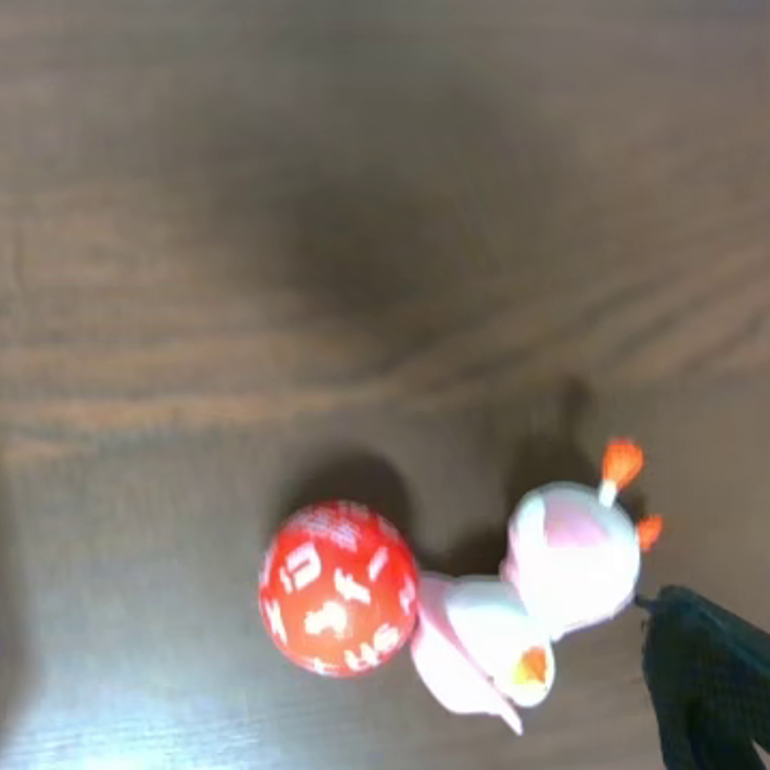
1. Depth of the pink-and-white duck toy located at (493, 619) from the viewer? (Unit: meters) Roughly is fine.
~0.27 meters
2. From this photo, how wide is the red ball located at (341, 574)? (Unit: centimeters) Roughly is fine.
~6 centimeters
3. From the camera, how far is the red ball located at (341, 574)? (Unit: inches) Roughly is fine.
~10 inches
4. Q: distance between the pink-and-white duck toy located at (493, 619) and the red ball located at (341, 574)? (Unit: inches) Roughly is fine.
~3 inches
